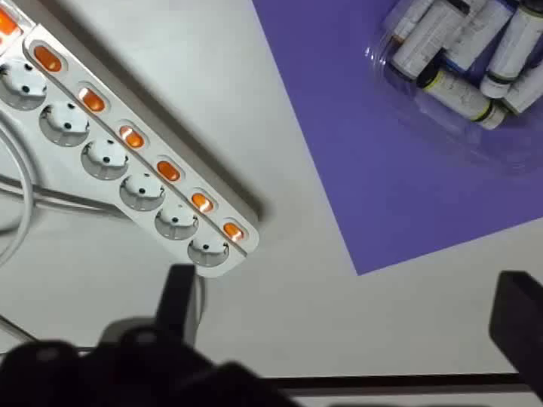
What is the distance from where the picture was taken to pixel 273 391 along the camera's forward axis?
0.090 meters

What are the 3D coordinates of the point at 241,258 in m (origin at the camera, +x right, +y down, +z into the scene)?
(-0.028, 0.053, 0.520)

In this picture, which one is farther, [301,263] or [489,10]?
[301,263]

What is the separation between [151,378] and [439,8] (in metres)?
0.389

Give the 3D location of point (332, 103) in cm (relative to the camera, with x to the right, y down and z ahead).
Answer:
(5.2, -8.6, 48.2)

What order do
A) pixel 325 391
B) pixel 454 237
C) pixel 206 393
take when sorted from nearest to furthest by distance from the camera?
pixel 206 393 < pixel 454 237 < pixel 325 391

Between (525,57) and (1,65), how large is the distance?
15.65 inches

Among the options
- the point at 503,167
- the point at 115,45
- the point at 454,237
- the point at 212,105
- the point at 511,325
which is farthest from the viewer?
the point at 454,237

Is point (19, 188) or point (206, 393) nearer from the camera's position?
point (206, 393)

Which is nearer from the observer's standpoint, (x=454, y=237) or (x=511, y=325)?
(x=511, y=325)

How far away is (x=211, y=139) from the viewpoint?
1.613 feet

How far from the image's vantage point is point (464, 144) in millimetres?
508

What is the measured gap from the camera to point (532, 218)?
56.7 centimetres

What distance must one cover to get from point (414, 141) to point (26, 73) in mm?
333

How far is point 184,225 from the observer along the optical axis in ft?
1.680

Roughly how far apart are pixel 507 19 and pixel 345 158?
0.548 ft

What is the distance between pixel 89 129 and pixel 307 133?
7.33 inches

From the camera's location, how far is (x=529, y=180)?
1.777ft

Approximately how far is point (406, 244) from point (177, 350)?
0.491 meters

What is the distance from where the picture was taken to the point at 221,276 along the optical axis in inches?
22.91

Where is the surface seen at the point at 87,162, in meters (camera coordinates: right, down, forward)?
(-0.155, -0.035, 0.462)

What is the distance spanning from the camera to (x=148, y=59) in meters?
0.449

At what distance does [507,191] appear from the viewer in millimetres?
546
